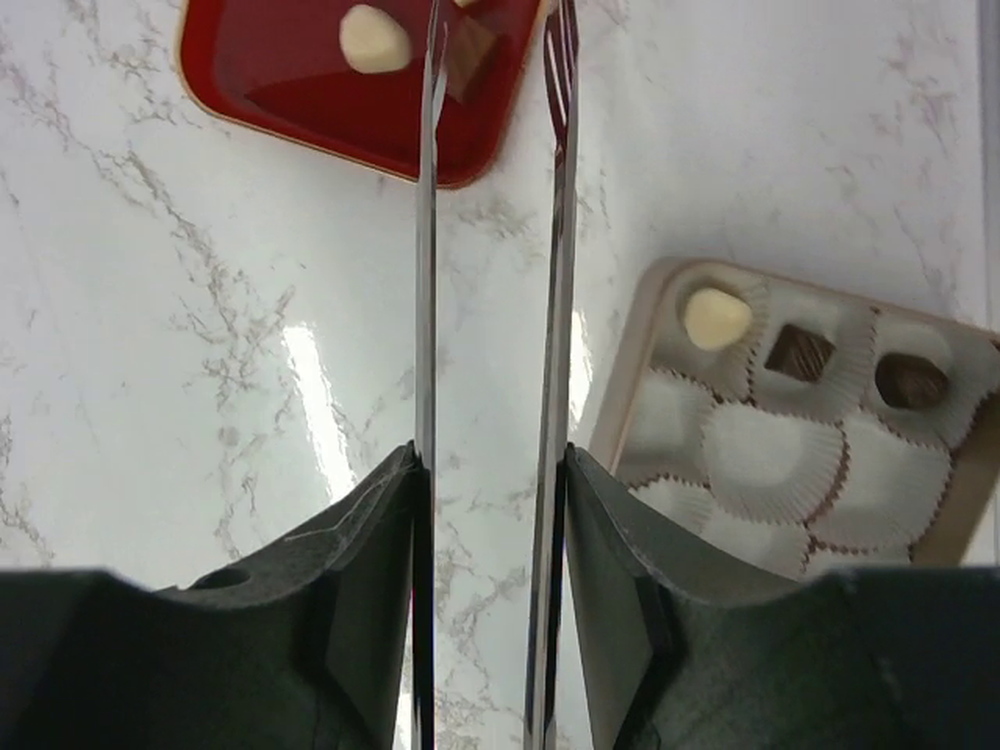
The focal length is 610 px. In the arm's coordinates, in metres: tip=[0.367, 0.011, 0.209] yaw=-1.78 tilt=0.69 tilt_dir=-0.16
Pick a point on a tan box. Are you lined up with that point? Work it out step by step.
Tan box: pixel (622, 383)
Going straight down, the gripper lands at: (504, 352)
Offset right in the picture ≈ 0.061 m
Offset up in the picture ≈ -0.012 m
Picture right, in the arm's axes = (cos(yaw), sin(yaw)) = (cos(-1.78), sin(-1.78)) = (-0.208, -0.978)
Picture up, in the arm's axes = (-sin(yaw), cos(yaw)) = (0.978, -0.208)
Move = offset right × picture right + offset up × picture up = 0.061 × (-0.208, -0.978) + (-0.012) × (0.978, -0.208) = (-0.024, -0.057) m
Target = tip + move = (0.367, 0.011) + (-0.024, -0.057) = (0.343, -0.046) m
Distance to move = √((-0.024)² + (-0.057)²) = 0.062 m
Lined up (within 0.02 m)? 0.062 ≥ 0.02, so no
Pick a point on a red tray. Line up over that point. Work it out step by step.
Red tray: pixel (266, 63)
Going straight down, the gripper lands at: (504, 352)
Offset right in the picture ≈ -0.123 m
Offset up in the picture ≈ 0.153 m
Picture right, in the arm's axes = (cos(yaw), sin(yaw)) = (cos(-1.78), sin(-1.78)) = (-0.208, -0.978)
Picture up, in the arm's axes = (-sin(yaw), cos(yaw)) = (0.978, -0.208)
Move = offset right × picture right + offset up × picture up = -0.123 × (-0.208, -0.978) + 0.153 × (0.978, -0.208) = (0.175, 0.088) m
Target = tip + move = (0.367, 0.011) + (0.175, 0.088) = (0.542, 0.099) m
Distance to move = √(0.175² + 0.088²) = 0.196 m
Lined up before the move (within 0.02 m)? 0.196 ≥ 0.02, so no
